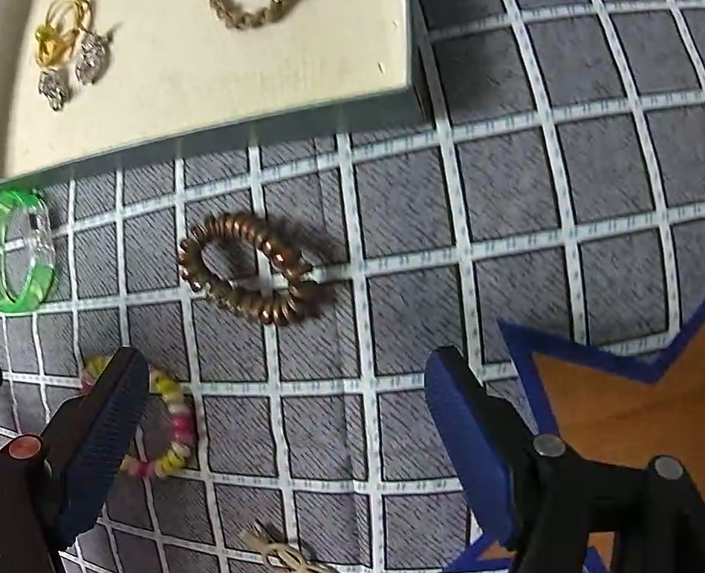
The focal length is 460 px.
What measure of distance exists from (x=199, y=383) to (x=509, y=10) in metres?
0.204

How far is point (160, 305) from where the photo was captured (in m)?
0.195

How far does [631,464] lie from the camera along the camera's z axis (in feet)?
0.464

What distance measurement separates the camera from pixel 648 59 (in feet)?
0.449

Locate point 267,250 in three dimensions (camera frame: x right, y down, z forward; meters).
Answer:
(-0.030, -0.013, 0.162)

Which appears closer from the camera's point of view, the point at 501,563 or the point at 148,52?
the point at 501,563

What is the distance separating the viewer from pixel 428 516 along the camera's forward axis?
163 millimetres

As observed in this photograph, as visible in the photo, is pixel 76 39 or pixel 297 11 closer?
pixel 297 11

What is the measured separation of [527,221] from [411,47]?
0.071 meters

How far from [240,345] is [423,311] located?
76 mm

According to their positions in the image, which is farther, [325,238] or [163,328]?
[163,328]

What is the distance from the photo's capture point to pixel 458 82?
0.158 metres

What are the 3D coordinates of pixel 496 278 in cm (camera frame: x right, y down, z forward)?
(5.1, -0.2, 15.6)

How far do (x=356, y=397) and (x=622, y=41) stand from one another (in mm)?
175

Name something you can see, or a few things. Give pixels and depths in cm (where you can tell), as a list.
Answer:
- cream-lined tray (179, 142): 16.3 cm
- green bangle (19, 250)
- pastel bead bracelet (169, 429)
- brown chain bracelet (241, 17)
- small gold hair clip (297, 558): 17.7 cm
- brown spiral hair tie (252, 267)

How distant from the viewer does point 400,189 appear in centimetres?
16.5

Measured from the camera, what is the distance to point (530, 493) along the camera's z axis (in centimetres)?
7.2

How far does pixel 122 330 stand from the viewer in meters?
0.201
